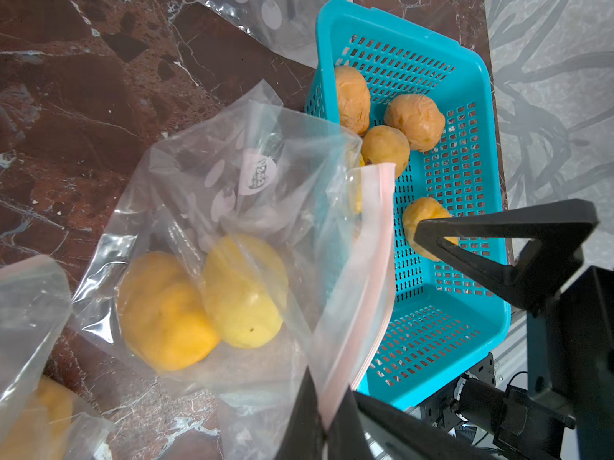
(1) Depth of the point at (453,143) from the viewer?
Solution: 35.8cm
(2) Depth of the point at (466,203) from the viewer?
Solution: 35.2cm
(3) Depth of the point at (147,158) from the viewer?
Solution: 24.4cm
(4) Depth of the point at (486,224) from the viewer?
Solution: 12.8cm
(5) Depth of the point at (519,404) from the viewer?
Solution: 33.3cm
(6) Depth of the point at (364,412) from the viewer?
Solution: 9.0cm
